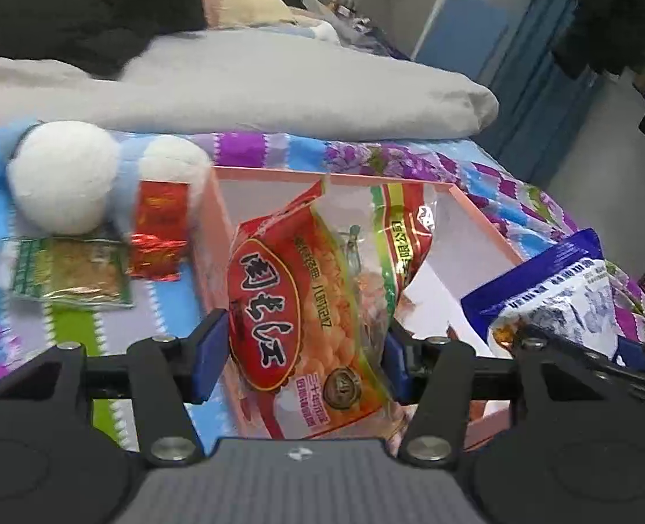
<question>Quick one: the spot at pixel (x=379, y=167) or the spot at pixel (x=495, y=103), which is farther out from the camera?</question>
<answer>Between the spot at pixel (x=495, y=103) and the spot at pixel (x=379, y=167), the greater distance from the camera belongs to the spot at pixel (x=495, y=103).</answer>
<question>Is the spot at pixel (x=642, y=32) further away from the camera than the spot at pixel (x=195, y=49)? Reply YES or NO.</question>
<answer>YES</answer>
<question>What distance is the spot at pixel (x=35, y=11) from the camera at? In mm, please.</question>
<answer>Seen from the camera, the spot at pixel (x=35, y=11) lies at a depth of 511 millimetres.</answer>
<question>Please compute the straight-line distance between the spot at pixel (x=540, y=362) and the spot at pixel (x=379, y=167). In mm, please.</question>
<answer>The actual distance between the spot at pixel (x=540, y=362) and the spot at pixel (x=379, y=167) is close to 635 millimetres.</answer>
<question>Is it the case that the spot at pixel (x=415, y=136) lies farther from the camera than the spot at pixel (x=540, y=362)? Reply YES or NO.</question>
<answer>YES</answer>
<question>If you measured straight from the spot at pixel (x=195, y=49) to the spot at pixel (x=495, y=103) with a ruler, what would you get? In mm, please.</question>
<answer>The segment joining the spot at pixel (x=195, y=49) and the spot at pixel (x=495, y=103) has a length of 855 millimetres.</answer>
